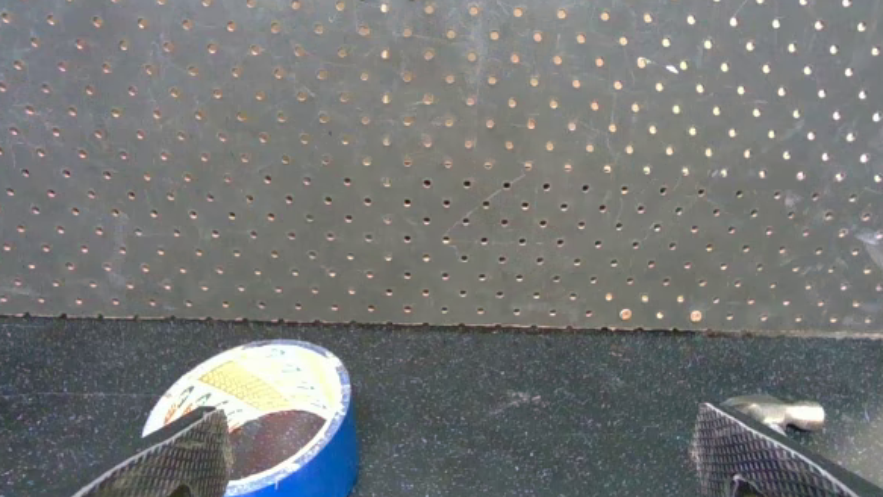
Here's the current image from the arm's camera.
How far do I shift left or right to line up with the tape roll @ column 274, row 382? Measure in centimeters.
Left by 10.7 centimeters.

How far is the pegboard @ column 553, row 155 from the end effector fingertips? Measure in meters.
0.240 meters.

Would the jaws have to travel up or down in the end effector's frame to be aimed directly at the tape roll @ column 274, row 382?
Down.

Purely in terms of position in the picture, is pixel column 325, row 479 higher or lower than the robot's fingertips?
Lower.

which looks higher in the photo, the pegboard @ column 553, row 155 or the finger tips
The pegboard @ column 553, row 155.

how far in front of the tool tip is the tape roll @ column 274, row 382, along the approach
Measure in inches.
5.3 inches.

